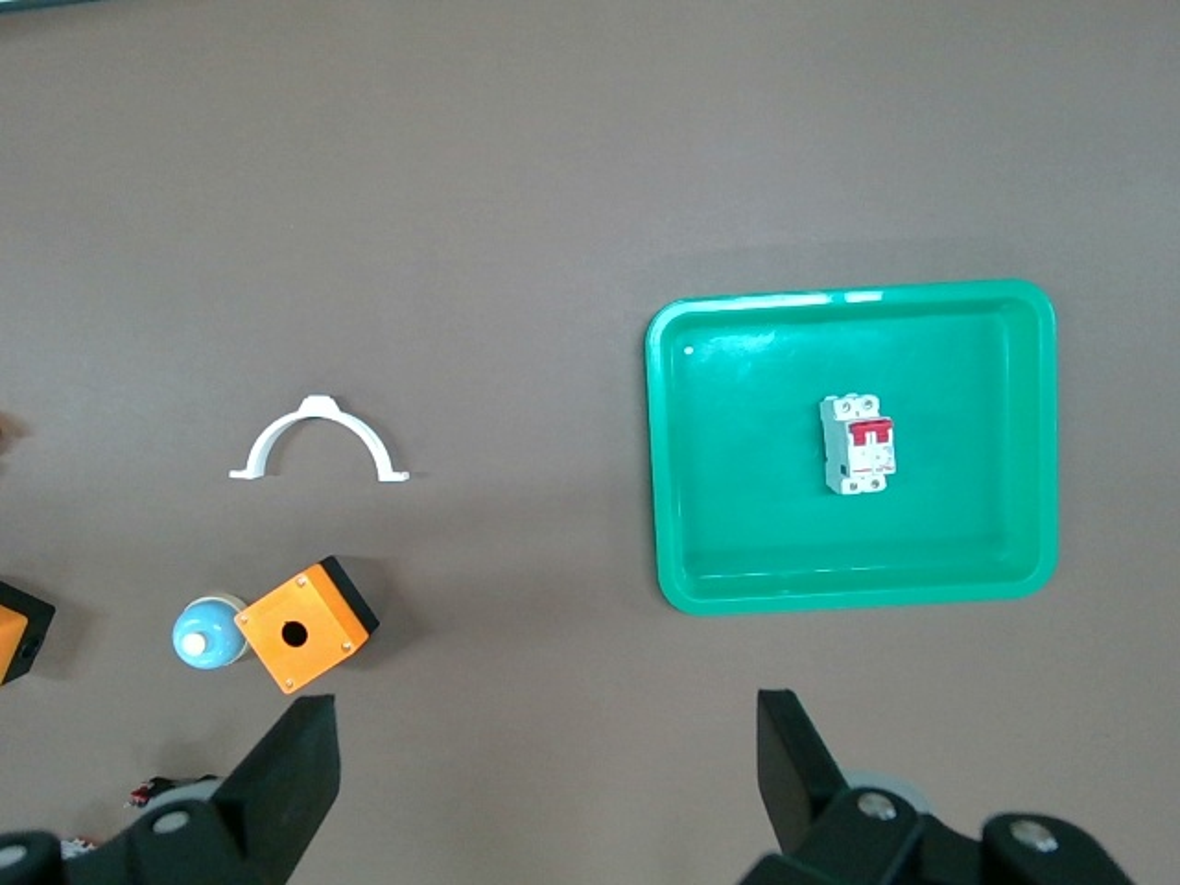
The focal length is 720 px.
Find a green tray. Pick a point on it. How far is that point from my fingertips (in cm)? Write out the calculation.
Where the fingertips would meet: pixel (547, 705), depth: about 16.4 cm
Green tray: pixel (830, 590), depth: about 59.6 cm
Ahead = object depth - fingertip depth = 59.6 - 16.4 = 43.2 cm
Right of the fingertips: about 20.9 cm
Down from the fingertips: about 6.2 cm
Distance = sqrt(ahead^2 + right^2 + down^2) = sqrt(43.2^2 + 20.9^2 + 6.2^2) = 48.4 cm
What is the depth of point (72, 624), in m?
0.642
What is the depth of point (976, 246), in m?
0.594
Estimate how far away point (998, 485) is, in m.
0.610
